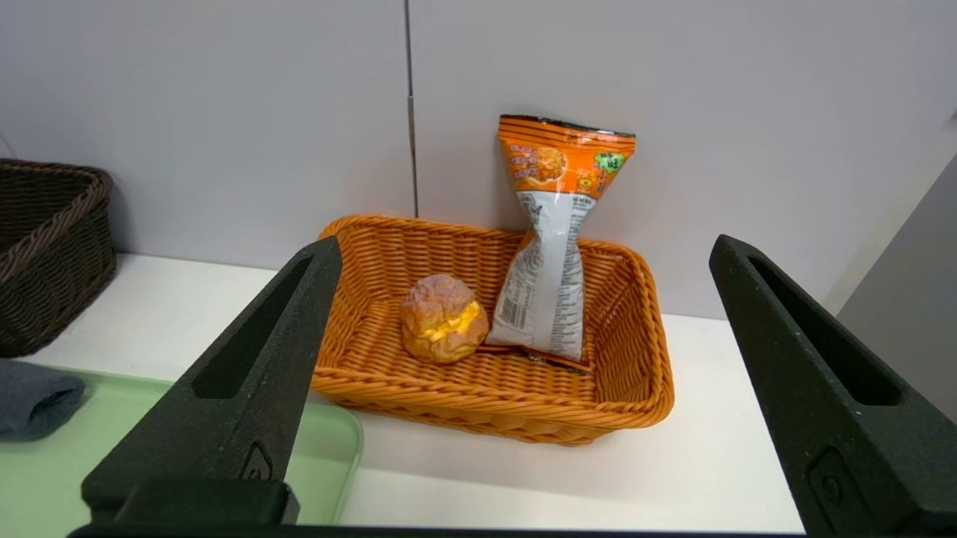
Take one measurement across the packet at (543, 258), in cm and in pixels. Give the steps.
Real span ~ 18.7 cm
Endpoints: (527, 348), (569, 123)
Span in pixels = sqrt((569 - 527)**2 + (348 - 123)**2) = 229 px
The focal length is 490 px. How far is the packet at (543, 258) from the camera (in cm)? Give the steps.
Depth = focal length * real span / span in pixels = 490 * 18.7 / 229 = 40.0 cm
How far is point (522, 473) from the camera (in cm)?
36.8
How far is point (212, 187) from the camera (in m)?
0.473
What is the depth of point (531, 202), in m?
0.374
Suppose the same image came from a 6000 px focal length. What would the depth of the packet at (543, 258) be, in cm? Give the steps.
Depth = focal length * real span / span in pixels = 6000 * 18.7 / 229 = 490.0 cm
